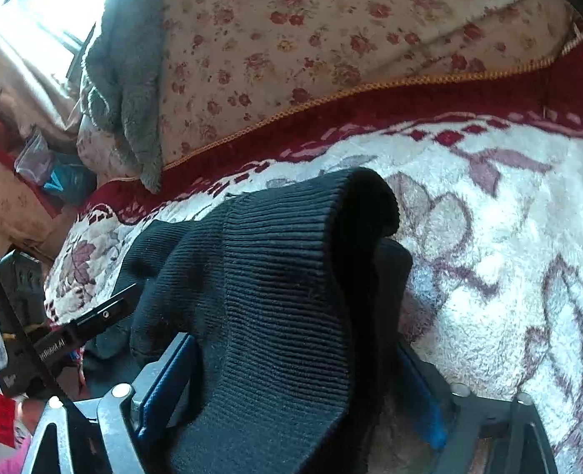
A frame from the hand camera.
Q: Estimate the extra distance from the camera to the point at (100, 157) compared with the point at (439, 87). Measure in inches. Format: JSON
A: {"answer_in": 16.4}
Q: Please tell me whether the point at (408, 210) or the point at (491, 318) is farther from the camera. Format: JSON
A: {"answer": "point at (408, 210)"}
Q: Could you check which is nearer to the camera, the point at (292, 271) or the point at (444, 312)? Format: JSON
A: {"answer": "point at (292, 271)"}
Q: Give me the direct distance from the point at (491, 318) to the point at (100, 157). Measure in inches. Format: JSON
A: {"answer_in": 38.0}
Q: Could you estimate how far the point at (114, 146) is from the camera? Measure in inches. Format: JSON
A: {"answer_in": 22.6}
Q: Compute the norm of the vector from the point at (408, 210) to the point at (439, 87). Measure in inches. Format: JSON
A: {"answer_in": 8.5}
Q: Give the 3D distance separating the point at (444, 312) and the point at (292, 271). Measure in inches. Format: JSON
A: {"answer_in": 3.1}
